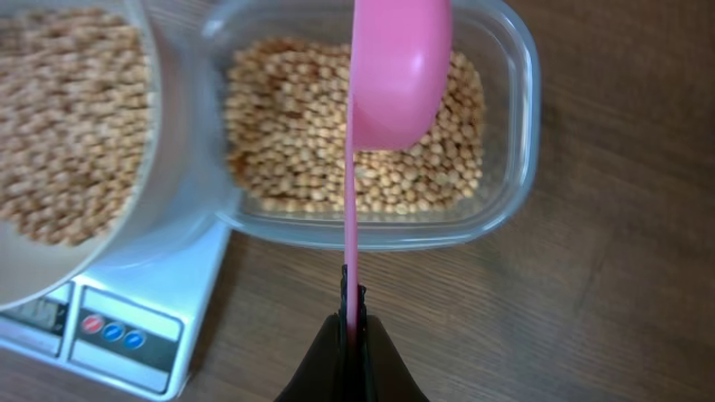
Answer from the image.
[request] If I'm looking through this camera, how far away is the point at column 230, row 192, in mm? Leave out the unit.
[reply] 208
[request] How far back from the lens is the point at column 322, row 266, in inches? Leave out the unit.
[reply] 9.4
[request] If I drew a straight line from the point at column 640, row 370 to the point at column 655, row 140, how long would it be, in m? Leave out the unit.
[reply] 0.149
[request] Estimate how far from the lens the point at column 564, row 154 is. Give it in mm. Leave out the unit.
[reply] 231
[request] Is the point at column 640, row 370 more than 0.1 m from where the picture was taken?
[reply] Yes.
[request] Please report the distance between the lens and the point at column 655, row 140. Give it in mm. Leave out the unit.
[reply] 229
